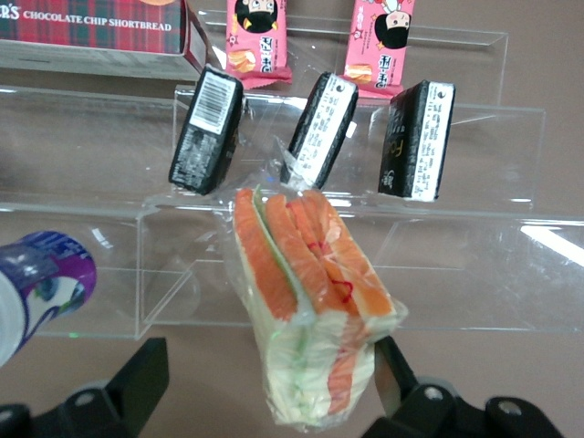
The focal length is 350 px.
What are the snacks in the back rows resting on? Clear plastic trays or stands
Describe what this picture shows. A black two-fingered gripper is near a plastic-wrapped sandwich, with small black packages, pink snack packets, a tartan box and a purple-and-white container around clear plastic trays.
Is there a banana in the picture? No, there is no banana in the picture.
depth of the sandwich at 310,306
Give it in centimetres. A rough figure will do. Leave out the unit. 13
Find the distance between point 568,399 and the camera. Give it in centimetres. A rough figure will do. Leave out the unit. 40
